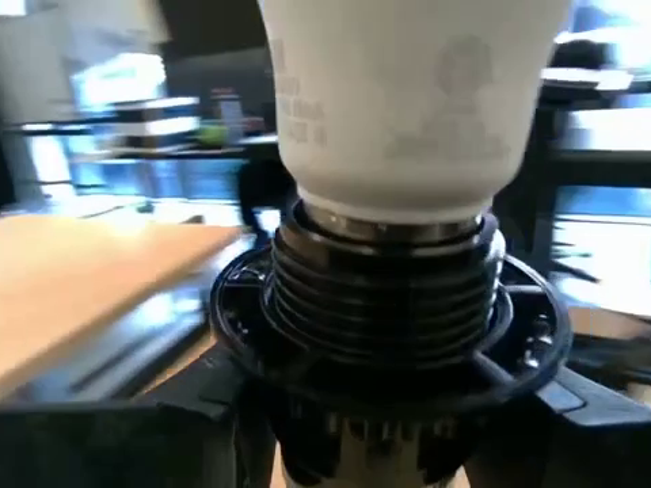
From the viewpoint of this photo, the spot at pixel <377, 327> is 6.6 centimetres away.
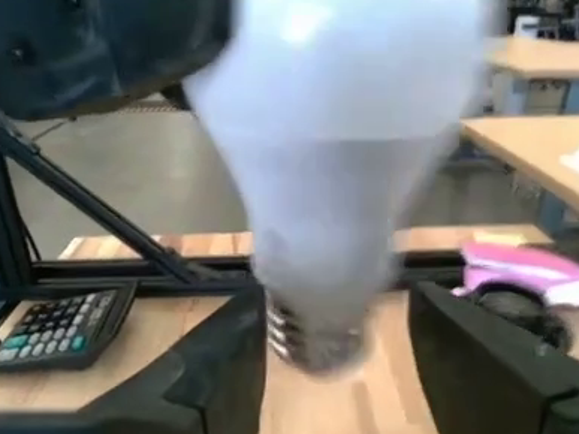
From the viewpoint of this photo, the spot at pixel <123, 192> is 280.4 centimetres away.
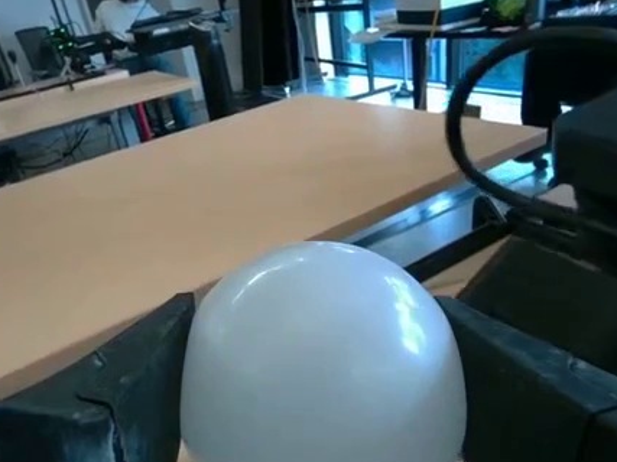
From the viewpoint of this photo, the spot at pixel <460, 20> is 221.5 centimetres away.
